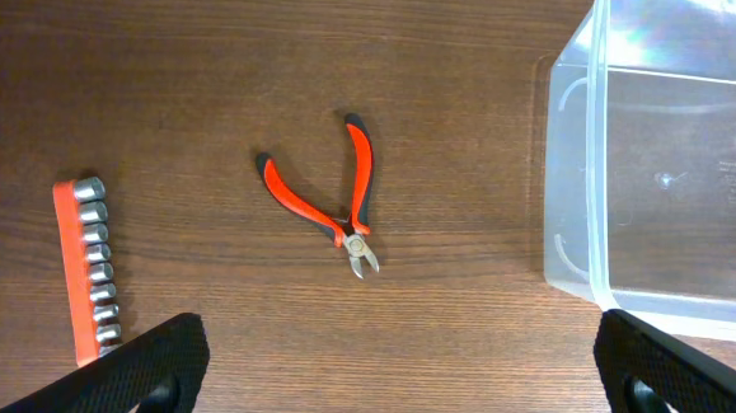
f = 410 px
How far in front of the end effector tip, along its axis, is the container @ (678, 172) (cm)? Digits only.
19.9

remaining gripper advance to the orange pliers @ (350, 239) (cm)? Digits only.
15.7

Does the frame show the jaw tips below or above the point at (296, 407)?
above

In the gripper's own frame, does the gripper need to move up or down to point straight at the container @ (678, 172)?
down

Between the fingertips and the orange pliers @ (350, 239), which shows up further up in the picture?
the orange pliers @ (350, 239)

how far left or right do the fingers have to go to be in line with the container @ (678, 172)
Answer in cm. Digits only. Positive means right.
19.6

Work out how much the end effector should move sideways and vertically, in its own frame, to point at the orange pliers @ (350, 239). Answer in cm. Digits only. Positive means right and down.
-3.5, 7.7

